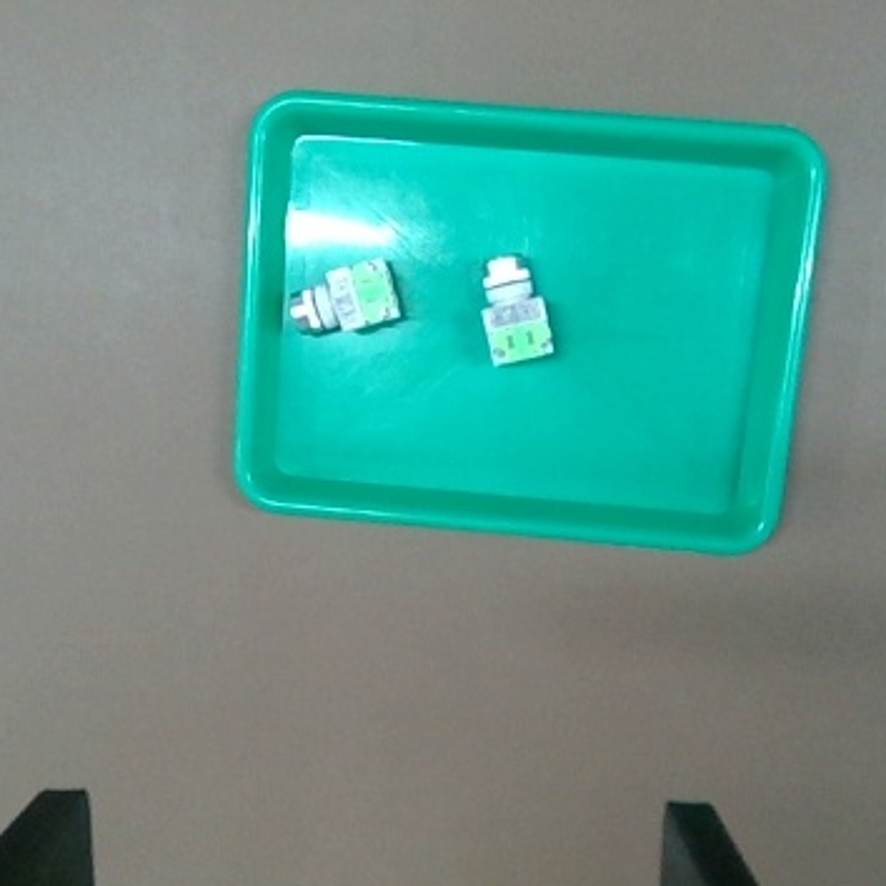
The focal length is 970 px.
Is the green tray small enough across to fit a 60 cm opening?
yep
